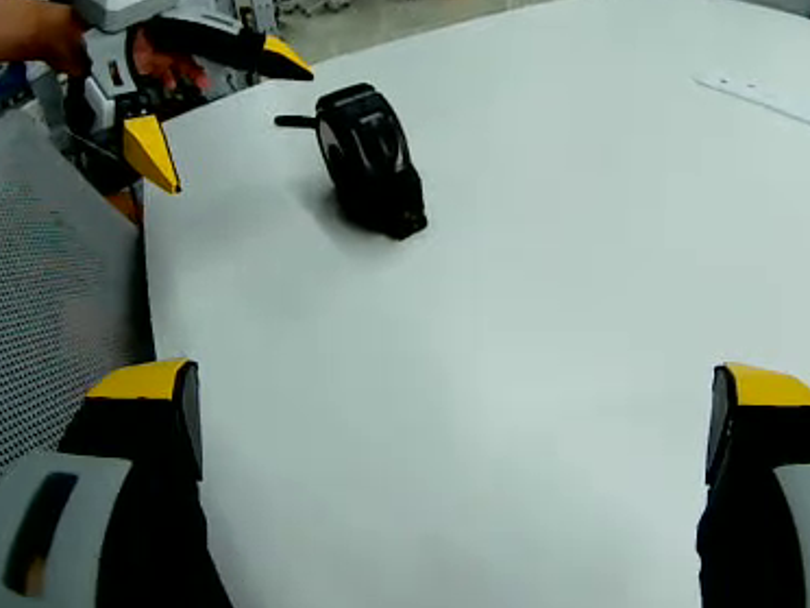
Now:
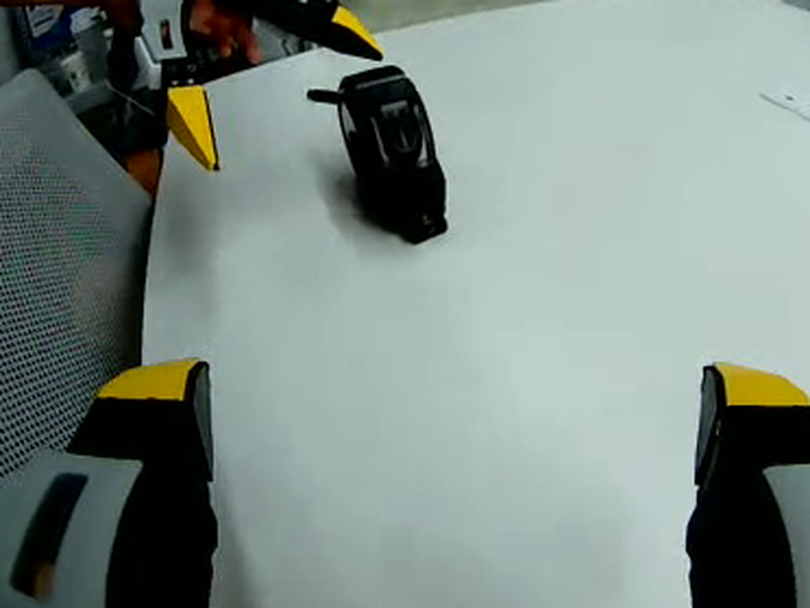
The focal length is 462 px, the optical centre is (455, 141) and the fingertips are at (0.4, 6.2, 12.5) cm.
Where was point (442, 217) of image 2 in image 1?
[422, 213]
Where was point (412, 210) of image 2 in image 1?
[395, 209]
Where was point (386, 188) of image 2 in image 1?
[369, 191]
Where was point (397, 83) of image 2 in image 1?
[371, 98]
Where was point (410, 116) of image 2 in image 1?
[387, 125]
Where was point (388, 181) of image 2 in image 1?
[371, 185]
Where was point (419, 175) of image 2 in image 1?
[397, 178]
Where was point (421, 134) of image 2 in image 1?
[397, 141]
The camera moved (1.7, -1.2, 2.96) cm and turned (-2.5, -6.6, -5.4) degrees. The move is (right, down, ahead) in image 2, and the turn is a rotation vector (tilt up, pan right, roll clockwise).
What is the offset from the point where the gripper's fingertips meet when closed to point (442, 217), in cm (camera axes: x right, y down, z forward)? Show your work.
In image 1: (422, 213)
Lens distortion: small
Without the rotation = (422, 213) rotated by (2.5, 6.6, 5.4) degrees = (470, 191)
Parallax in x = 470 - 442 = 28 px
Pixels from centre = 470 - 455 = 15 px
Depth = (focal length * move right - pixels from centre * move ahead) / parallax = (462 * 1.7 - 15 * 2.96) / 28 = (785.4 - 44.4) / 28 = 741 / 28 = 26.5 cm
Right of the camera = (x - centre x) * depth / focal length = (442 - 455) * 26.5 / 462 = -0.7 cm
Down from the camera = (y - centre y) * depth / focal length = (217 - 141) * 26.5 / 462 = 4.4 cm
From the fingertips = (right, down, depth) - fingertips = (-0.7, 4.4, 26.5) - (0.4, 6.2, 12.5) = (-1.1, -1.8, 14.0) cm
Between the fingers? no
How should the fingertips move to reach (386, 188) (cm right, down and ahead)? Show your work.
In image 1: (369, 191)
Lens distortion: small
Without the rotation = (369, 191) rotated by (2.5, 6.6, 5.4) degrees = (420, 164)
Parallax in x = 420 - 386 = 34 px
Pixels from centre = 420 - 455 = -35 px
Depth = (focal length * move right - pixels from centre * move ahead) / parallax = (462 * 1.7 - (-35) * 2.96) / 34 = (785.4 - (-103.6)) / 34 = 889 / 34 = 26.1 cm
Right of the camera = (x - centre x) * depth / focal length = (386 - 455) * 26.1 / 462 = -3.9 cm
Down from the camera = (y - centre y) * depth / focal length = (188 - 141) * 26.1 / 462 = 2.7 cm
From the fingertips = (right, down, depth) - fingertips = (-3.9, 2.7, 26.1) - (0.4, 6.2, 12.5) = (-4.3, -3.5, 13.6) cm
Between the fingers? no
